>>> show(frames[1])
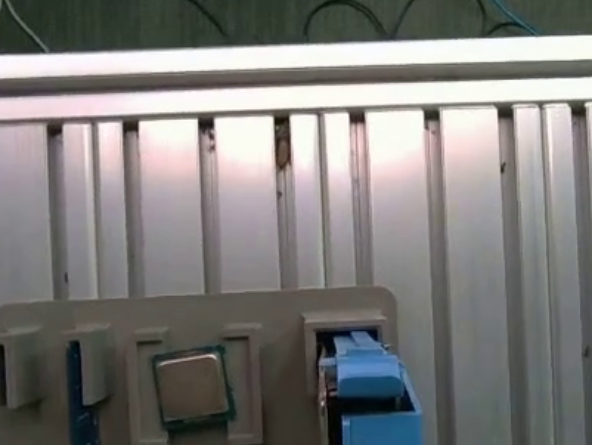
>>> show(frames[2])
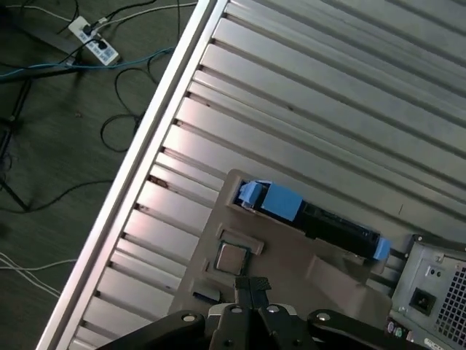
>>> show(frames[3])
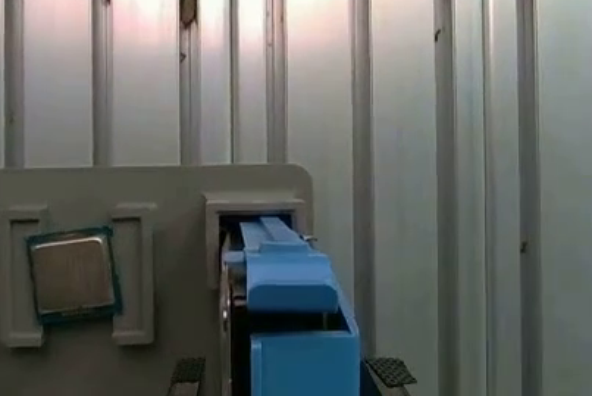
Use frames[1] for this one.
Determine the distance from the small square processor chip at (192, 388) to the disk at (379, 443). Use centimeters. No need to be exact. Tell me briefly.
About 16 centimetres.
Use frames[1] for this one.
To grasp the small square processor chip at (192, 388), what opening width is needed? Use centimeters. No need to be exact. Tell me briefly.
Close to 3 centimetres.
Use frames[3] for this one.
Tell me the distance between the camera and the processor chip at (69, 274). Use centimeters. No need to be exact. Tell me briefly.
About 24 centimetres.
